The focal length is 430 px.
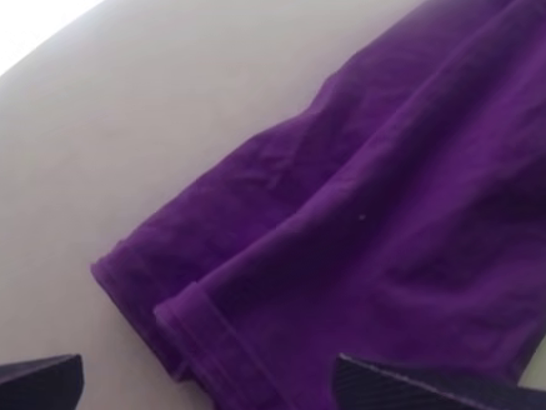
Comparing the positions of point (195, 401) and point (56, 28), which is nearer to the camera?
point (195, 401)

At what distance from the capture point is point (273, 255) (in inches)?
6.66

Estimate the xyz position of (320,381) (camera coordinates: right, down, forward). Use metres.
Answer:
(0.019, 0.066, 0.153)

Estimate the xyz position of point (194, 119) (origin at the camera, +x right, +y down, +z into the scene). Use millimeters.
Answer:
(-45, -51, 250)

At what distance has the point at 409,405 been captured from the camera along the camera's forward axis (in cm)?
7.3

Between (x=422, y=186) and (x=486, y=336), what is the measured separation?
71 millimetres

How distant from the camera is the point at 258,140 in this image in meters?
0.215

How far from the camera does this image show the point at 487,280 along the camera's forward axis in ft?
0.540

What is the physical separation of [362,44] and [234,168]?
13.5 cm

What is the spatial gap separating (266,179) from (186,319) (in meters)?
0.078

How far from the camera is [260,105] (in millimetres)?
250

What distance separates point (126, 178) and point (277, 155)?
0.293 feet

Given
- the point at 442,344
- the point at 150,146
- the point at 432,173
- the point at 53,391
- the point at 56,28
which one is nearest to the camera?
the point at 53,391

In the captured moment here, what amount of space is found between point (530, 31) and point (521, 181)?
0.117m

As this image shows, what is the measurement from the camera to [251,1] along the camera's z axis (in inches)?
11.88

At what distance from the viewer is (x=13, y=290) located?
208 mm

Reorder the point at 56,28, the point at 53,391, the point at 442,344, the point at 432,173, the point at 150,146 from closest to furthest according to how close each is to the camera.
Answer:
the point at 53,391 < the point at 442,344 < the point at 432,173 < the point at 150,146 < the point at 56,28

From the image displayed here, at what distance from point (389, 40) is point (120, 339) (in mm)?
223

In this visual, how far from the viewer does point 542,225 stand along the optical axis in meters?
0.175

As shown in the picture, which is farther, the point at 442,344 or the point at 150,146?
the point at 150,146

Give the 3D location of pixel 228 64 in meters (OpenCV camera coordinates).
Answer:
(-0.027, -0.092, 0.270)

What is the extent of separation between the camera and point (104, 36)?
11.96 inches

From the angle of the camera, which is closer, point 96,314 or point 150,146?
point 96,314
